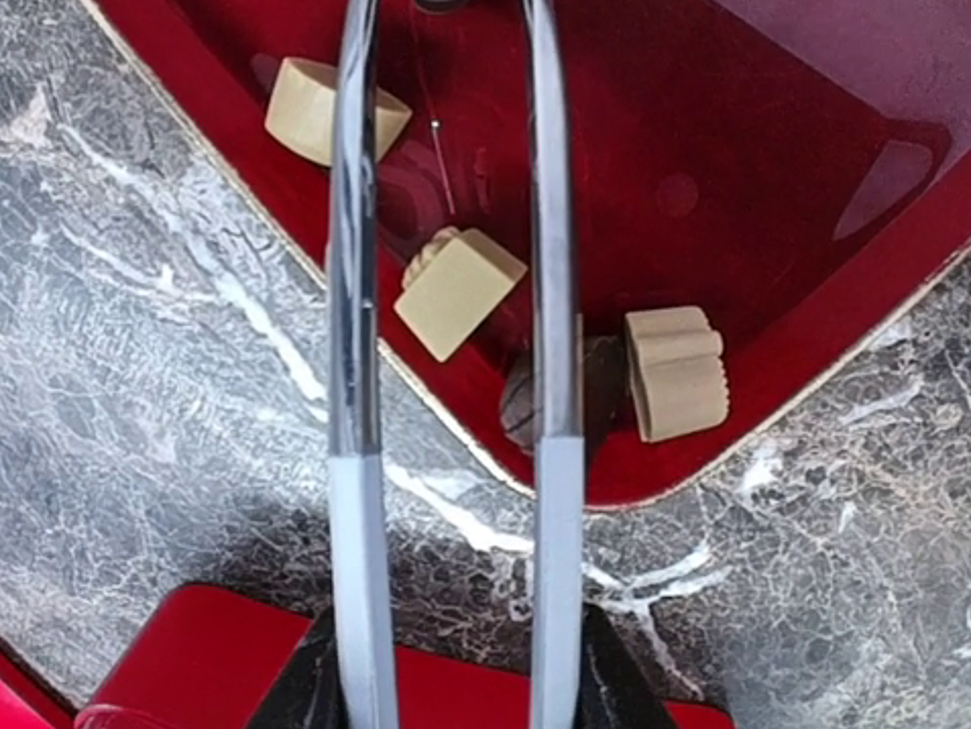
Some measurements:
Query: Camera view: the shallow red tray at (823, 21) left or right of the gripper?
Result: right
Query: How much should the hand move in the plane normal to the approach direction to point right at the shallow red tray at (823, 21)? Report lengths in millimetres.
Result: right: 76, then up: 82
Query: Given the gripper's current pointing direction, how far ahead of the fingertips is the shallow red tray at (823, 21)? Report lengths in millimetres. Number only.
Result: 76
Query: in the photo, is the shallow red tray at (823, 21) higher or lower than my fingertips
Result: higher
